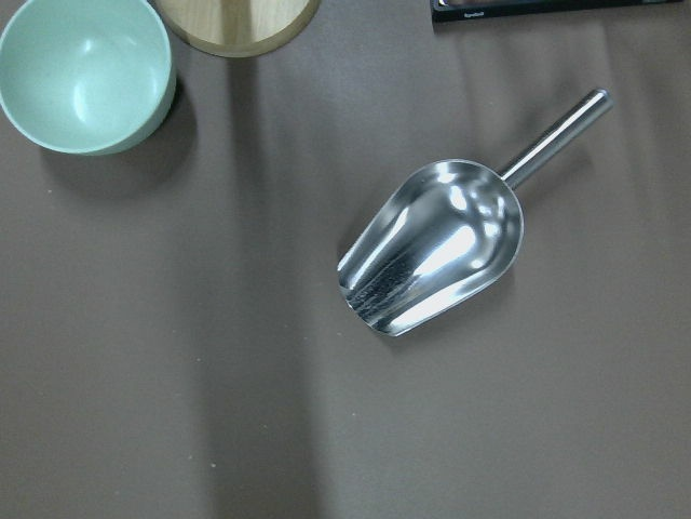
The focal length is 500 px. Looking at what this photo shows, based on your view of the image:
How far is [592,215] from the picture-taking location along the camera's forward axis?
0.40 m

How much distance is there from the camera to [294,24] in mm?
414

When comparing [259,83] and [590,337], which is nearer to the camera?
[590,337]

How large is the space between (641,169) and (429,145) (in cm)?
16.9

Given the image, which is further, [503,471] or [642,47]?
[642,47]

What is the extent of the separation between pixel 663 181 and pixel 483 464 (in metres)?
0.26

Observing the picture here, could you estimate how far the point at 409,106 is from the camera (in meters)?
0.41

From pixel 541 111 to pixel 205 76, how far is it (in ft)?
0.92

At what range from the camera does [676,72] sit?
402 mm

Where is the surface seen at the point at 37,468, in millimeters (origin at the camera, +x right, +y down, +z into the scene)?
(-248, 168, 397)

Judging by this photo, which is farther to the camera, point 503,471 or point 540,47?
point 540,47

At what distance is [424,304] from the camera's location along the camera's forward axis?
37.2cm

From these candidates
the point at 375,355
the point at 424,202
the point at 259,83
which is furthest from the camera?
the point at 259,83

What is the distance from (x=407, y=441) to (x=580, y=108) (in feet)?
0.90

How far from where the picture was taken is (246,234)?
40.7 cm

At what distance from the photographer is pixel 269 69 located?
41.9 cm

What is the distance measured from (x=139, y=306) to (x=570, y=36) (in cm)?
41.6

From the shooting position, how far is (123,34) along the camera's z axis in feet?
1.34

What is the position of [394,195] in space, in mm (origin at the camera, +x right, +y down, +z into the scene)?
(35, -46, 368)

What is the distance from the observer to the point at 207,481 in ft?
1.28

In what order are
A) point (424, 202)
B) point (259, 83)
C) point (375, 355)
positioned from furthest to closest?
1. point (259, 83)
2. point (375, 355)
3. point (424, 202)

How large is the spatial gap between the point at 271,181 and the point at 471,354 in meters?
0.21

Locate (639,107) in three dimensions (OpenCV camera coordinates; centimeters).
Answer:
(23.6, -12.1, 40.1)
